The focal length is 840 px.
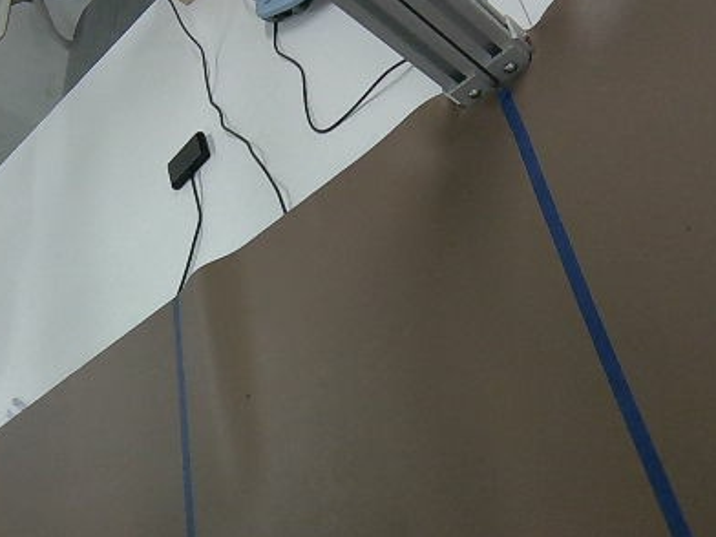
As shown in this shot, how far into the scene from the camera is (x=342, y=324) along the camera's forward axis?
0.675 m

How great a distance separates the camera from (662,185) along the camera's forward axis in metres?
0.524

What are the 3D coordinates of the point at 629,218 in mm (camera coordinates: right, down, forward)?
(169, -31, 532)

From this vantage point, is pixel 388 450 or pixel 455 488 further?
pixel 388 450

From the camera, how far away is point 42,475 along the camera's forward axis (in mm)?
915

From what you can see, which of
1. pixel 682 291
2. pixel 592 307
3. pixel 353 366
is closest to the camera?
pixel 682 291

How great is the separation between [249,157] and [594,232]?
58.1 cm

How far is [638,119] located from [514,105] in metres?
0.102

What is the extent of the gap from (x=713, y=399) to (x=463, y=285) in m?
0.194

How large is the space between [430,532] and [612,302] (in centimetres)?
19.1

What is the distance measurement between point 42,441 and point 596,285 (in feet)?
2.215

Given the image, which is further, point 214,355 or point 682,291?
point 214,355

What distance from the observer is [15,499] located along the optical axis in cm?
94.0

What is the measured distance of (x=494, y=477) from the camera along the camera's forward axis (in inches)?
21.15

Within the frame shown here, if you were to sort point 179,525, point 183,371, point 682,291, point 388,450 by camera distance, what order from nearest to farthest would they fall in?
point 682,291
point 388,450
point 179,525
point 183,371

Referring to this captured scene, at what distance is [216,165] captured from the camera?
1083mm

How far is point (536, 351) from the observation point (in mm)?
547

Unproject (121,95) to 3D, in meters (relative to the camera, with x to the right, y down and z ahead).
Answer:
(-0.381, -0.278, 1.347)

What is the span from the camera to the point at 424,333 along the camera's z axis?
614 mm

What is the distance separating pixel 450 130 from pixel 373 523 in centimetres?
30.2

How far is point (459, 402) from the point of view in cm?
57.3

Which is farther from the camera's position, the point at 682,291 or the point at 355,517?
the point at 355,517

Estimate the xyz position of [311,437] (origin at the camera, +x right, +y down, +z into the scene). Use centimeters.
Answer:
(-3.7, 13.2, 65.7)
